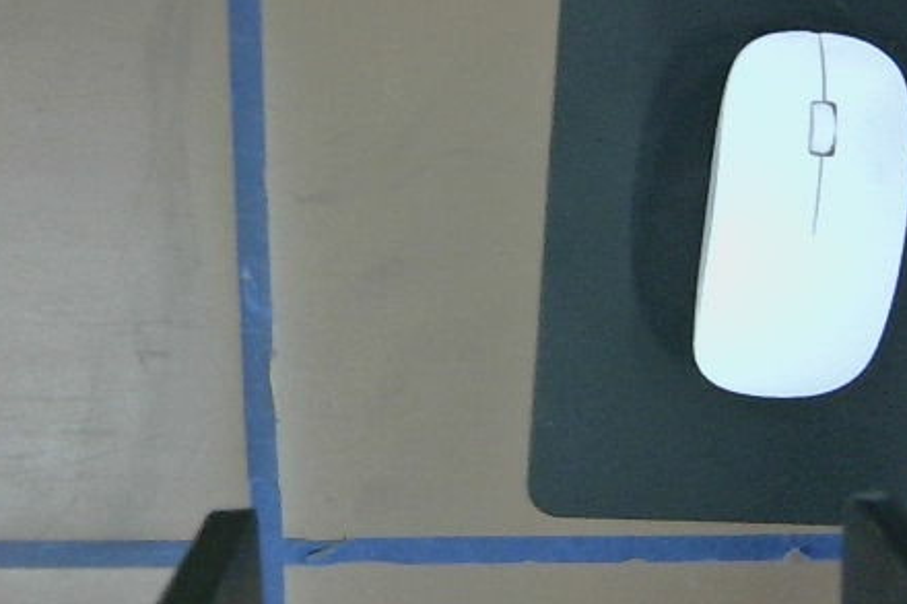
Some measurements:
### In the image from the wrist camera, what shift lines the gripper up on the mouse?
right: 0.083 m; up: 0.034 m

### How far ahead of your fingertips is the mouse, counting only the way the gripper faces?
about 0.119 m

